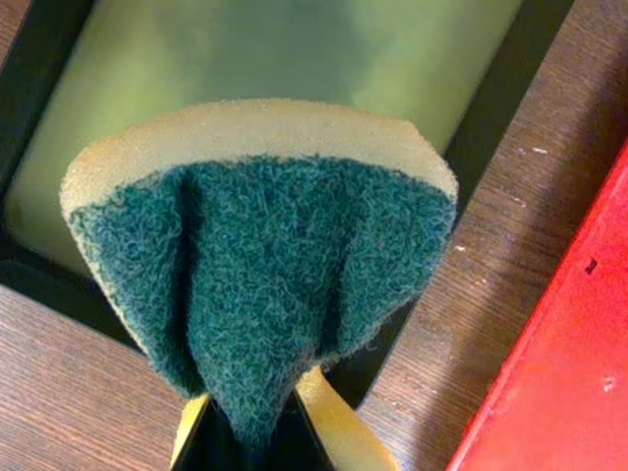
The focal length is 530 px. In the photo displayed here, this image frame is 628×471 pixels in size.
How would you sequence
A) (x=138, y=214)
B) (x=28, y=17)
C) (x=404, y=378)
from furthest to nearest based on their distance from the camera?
(x=404, y=378)
(x=28, y=17)
(x=138, y=214)

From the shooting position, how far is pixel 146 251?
0.07 m

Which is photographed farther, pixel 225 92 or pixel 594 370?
pixel 594 370

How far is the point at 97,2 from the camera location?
226 mm

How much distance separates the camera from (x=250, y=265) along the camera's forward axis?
6.9 cm

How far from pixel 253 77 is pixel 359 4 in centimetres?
5.8

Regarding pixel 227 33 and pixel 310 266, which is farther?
pixel 227 33

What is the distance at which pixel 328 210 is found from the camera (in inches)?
2.63

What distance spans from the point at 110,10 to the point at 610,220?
24.9 centimetres

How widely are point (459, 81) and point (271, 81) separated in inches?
3.35

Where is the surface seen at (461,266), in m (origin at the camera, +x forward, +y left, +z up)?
(0.259, -0.068, -0.014)

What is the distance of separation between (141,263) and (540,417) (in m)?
0.25

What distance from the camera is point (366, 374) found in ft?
0.75

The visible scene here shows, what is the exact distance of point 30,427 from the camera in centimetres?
24.8

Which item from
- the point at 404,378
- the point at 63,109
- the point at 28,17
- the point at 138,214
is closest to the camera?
the point at 138,214

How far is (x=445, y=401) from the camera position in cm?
26.5

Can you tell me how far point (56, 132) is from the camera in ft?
0.75

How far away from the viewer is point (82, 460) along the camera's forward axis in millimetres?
252

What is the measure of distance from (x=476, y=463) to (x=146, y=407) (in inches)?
6.36

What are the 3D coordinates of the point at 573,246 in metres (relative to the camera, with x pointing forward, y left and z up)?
(0.254, -0.116, -0.005)

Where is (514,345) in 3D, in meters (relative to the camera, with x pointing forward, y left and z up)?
(0.258, -0.092, -0.051)

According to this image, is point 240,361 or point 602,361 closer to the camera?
point 240,361
